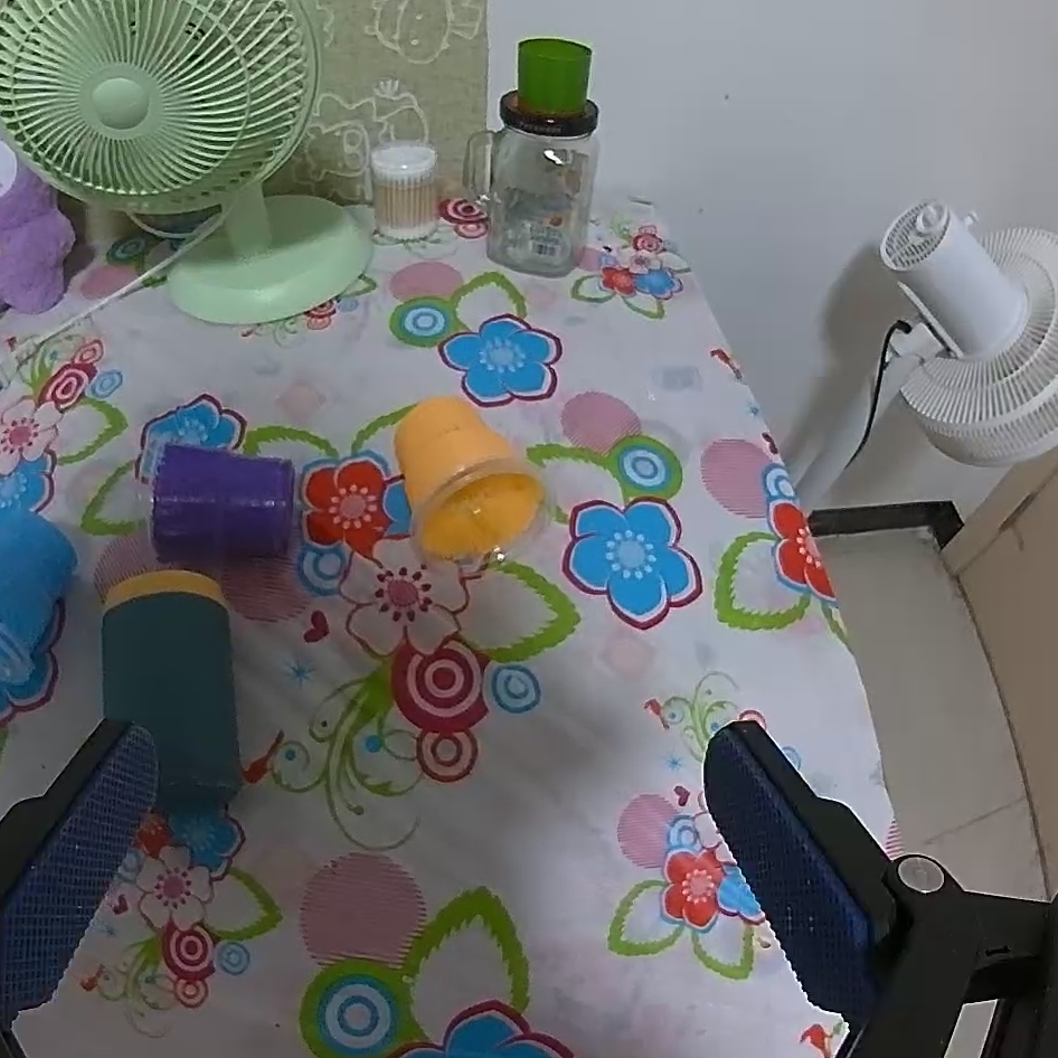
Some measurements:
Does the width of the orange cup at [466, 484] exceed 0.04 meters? yep
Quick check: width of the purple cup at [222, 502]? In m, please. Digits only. 0.075
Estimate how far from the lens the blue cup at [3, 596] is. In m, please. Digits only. 0.315
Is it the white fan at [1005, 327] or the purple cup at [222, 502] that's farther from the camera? white fan
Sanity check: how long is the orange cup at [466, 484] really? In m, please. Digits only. 0.092
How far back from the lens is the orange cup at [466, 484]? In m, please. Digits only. 0.355
